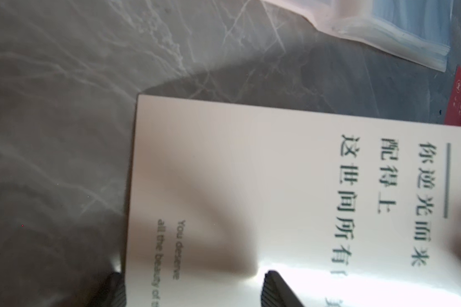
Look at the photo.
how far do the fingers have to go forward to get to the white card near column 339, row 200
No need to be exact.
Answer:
3 centimeters
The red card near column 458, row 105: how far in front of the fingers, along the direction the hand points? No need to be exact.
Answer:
25 centimeters
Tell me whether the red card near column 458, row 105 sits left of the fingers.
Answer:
No
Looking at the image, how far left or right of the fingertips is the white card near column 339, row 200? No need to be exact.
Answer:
Right 6 centimeters
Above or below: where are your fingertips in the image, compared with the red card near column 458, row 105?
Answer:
Below
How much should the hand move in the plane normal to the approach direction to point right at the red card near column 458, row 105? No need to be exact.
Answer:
Right 32 centimeters, down 4 centimeters
